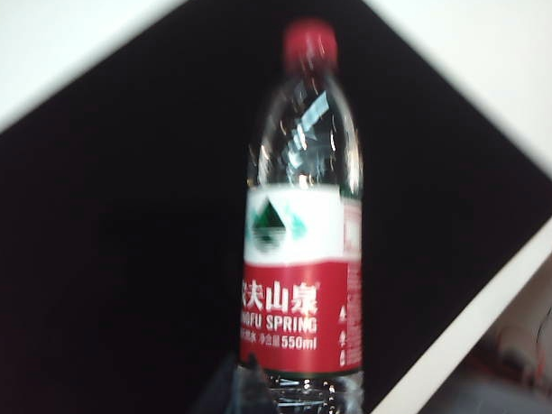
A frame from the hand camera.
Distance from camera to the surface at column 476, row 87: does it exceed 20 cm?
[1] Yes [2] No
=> 1
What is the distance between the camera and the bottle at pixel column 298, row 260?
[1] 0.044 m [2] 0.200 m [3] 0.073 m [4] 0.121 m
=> 2
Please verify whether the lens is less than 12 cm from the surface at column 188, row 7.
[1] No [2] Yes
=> 1
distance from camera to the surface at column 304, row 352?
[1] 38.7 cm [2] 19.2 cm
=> 2
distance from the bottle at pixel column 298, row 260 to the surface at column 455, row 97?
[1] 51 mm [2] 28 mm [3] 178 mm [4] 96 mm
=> 3
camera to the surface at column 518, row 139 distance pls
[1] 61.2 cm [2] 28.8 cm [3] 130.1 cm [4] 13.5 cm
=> 2
